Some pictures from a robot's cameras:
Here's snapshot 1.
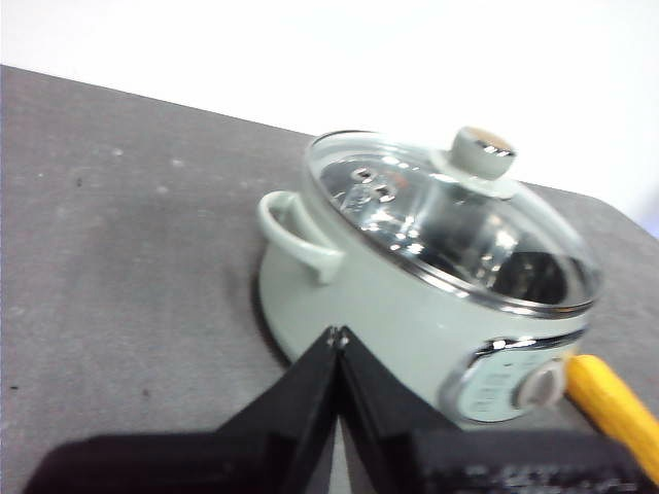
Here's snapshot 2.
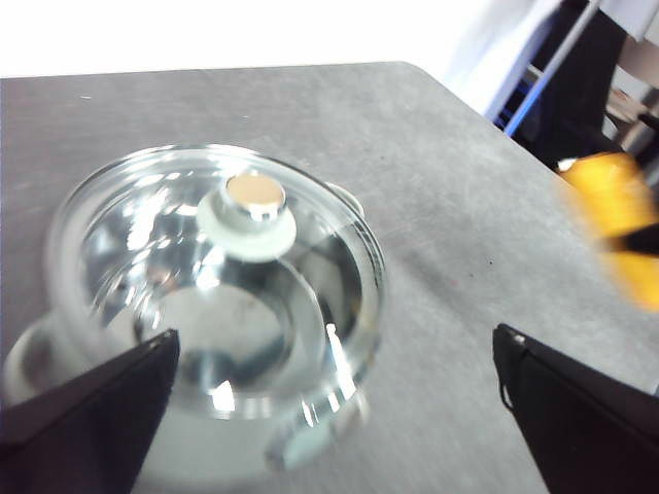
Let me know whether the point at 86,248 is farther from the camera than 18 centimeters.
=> Yes
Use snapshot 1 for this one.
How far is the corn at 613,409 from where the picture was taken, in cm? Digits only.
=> 41.1
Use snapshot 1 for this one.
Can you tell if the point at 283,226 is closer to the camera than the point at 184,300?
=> Yes
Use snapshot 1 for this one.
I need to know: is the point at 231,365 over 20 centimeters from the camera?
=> Yes
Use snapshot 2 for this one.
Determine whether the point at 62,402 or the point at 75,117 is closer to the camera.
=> point at 62,402
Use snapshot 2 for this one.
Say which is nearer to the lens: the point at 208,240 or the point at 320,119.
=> point at 208,240
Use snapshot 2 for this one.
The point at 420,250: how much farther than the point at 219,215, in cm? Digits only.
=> 33.5
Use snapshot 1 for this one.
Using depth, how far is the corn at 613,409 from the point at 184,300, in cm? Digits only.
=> 38.1
